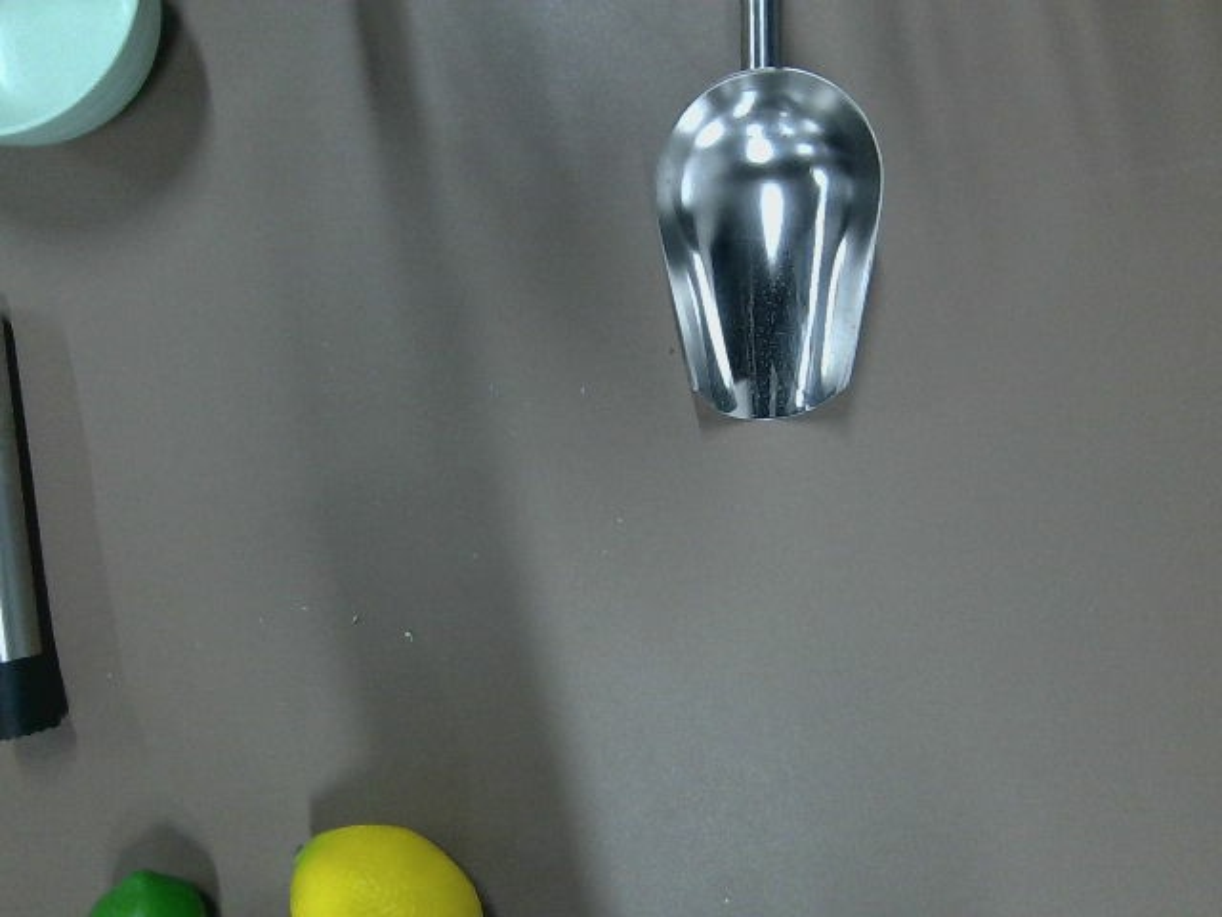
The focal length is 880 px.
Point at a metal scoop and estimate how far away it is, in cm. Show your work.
Pixel: (770, 170)
Endpoints: (659, 209), (879, 209)
Span in the image = 879 − 659 = 220 px
True span ≈ 9.4 cm
Distance from the camera = focal length × true span ÷ span in the image = 880 × 9.4 ÷ 220 = 37.6 cm
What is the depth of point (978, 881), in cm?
40.3
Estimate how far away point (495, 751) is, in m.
0.41
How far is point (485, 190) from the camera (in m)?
0.42
